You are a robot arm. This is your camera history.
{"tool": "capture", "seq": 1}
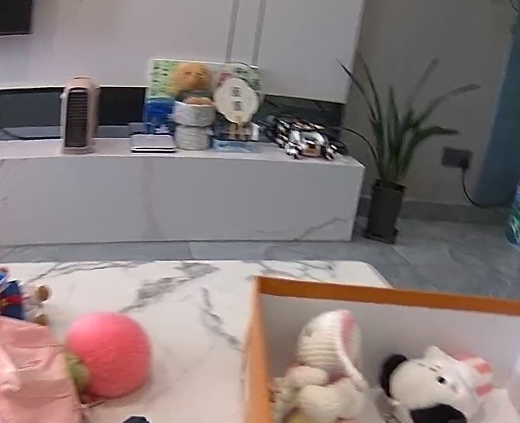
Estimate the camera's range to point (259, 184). 1.73 m
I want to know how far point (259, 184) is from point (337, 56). 0.62 m
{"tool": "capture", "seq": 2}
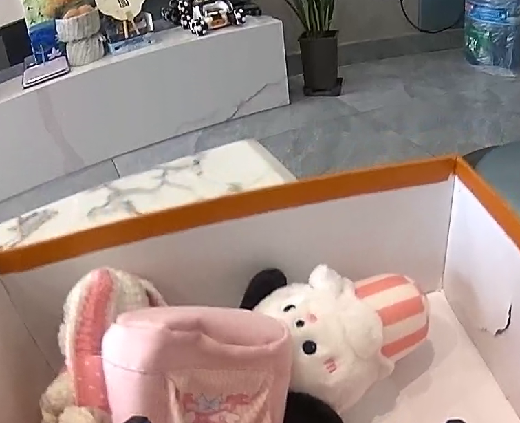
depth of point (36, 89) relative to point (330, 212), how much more 1.05 m
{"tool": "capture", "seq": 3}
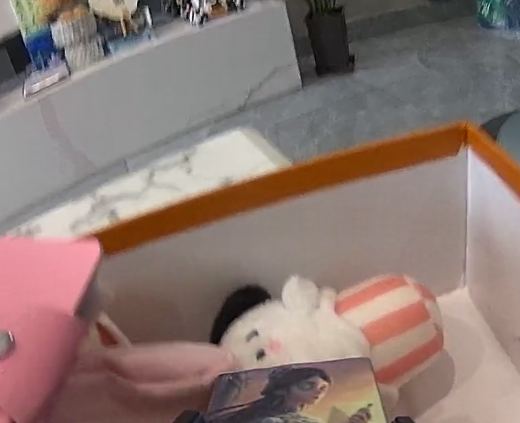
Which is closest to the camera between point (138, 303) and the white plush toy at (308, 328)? The white plush toy at (308, 328)
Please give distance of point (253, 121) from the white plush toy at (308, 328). 1.35 m
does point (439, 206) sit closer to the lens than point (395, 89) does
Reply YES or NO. YES
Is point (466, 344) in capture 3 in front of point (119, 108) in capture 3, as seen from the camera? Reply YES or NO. YES
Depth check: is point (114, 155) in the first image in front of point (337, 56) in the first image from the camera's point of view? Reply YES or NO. YES
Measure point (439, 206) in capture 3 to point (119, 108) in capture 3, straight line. 1.32 m
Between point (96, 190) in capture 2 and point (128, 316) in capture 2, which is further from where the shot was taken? Point (96, 190) in capture 2
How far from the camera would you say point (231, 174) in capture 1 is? 1.69 m
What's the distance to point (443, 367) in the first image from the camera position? 0.41 m
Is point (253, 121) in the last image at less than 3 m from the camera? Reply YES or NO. YES
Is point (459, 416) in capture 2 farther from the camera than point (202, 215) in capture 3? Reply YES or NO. YES
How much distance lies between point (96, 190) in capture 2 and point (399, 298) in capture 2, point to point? 0.39 m
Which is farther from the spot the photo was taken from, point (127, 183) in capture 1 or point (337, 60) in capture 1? Point (337, 60) in capture 1
